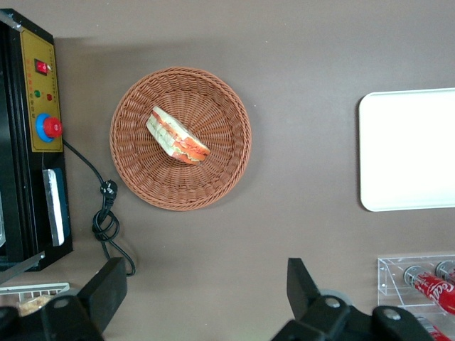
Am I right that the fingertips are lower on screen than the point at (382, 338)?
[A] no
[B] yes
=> [A]
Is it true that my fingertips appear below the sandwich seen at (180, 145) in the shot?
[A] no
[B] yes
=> [B]
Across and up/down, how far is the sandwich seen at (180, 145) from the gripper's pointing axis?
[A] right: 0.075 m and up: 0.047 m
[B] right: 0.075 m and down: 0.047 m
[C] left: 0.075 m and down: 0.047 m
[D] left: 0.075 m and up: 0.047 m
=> [D]
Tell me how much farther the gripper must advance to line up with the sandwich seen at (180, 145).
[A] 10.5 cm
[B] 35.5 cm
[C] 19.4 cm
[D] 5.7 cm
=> [B]
